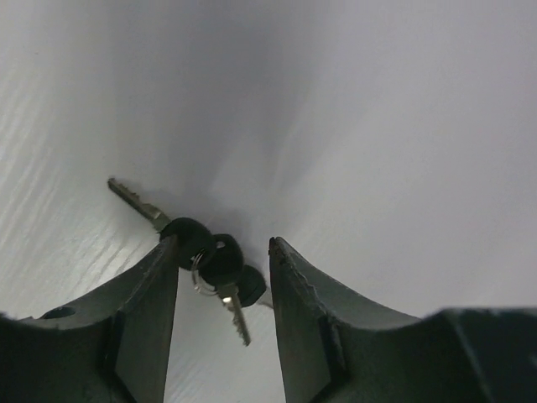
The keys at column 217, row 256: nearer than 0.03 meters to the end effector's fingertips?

Yes

